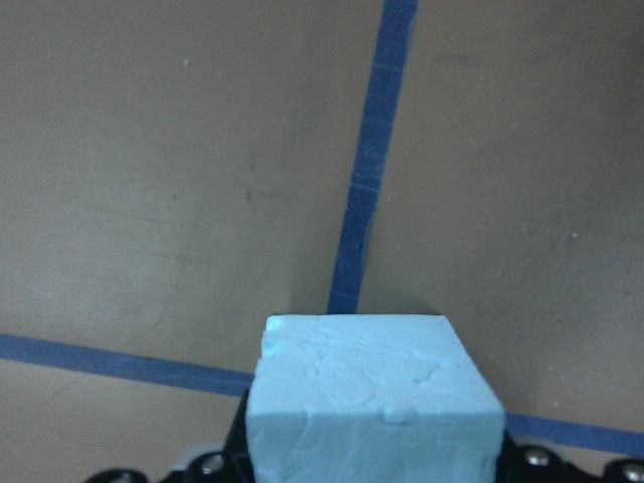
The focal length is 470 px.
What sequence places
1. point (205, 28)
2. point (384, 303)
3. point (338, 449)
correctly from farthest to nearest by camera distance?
1. point (384, 303)
2. point (205, 28)
3. point (338, 449)

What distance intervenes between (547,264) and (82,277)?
0.514ft

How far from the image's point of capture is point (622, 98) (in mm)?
144

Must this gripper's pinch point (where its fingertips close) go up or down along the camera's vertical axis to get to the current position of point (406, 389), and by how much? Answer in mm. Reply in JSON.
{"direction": "up", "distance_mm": 21}

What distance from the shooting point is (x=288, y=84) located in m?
0.14

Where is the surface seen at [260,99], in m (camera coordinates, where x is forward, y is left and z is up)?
(0.144, 0.020, 0.044)

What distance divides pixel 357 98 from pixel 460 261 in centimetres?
6.3

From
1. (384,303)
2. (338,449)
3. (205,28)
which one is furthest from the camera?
(384,303)

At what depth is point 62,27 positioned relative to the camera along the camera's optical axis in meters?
0.14

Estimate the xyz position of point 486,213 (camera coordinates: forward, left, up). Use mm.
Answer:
(153, -53, 9)

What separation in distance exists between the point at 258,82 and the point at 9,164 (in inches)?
3.32

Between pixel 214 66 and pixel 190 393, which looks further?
pixel 190 393

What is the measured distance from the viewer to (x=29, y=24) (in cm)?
13.9

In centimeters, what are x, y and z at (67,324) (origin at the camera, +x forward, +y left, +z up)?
(16.2, 8.9, -2.9)

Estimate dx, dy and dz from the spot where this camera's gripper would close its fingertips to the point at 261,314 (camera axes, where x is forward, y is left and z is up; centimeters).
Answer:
(0.1, 3.3, 3.3)

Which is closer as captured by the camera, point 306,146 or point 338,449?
point 338,449

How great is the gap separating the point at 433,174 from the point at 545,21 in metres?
0.06

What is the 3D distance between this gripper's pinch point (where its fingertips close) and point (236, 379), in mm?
44

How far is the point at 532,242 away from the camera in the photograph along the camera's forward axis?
0.15m

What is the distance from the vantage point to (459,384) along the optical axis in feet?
0.39

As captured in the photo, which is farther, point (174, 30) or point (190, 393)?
point (190, 393)

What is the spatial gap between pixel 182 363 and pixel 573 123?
0.498 feet

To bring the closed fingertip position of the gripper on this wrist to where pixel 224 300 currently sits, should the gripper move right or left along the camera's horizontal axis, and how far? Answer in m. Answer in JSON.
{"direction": "left", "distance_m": 0.046}

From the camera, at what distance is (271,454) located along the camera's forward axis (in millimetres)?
109

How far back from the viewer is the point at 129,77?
0.14 metres

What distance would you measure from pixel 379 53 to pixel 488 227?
0.07 meters

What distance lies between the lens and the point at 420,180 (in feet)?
0.49
